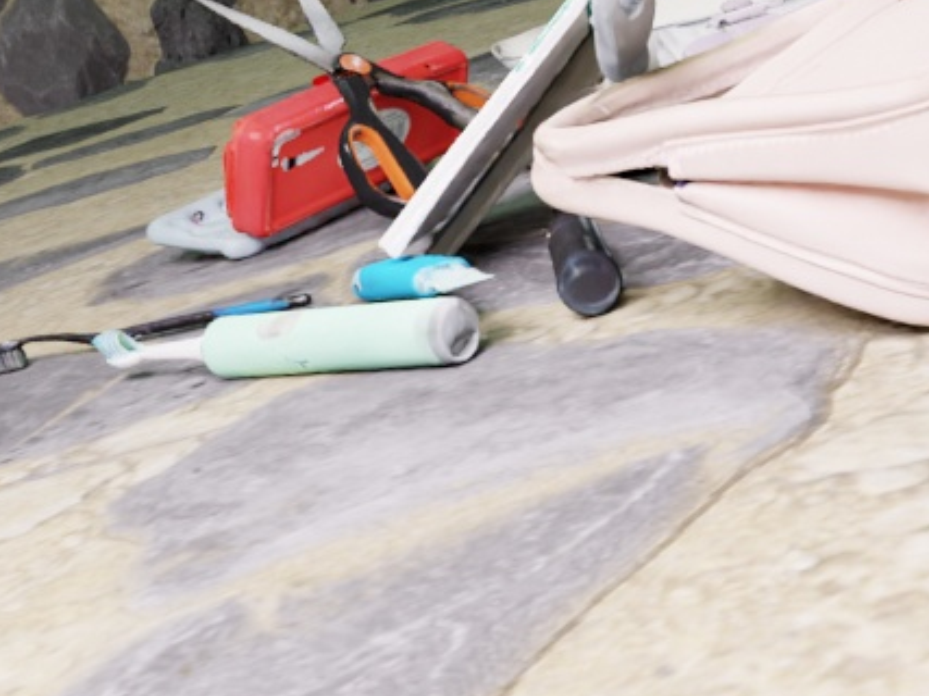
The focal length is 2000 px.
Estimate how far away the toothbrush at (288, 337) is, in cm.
83.4
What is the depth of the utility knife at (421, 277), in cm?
84.2
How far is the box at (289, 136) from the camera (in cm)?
122.5
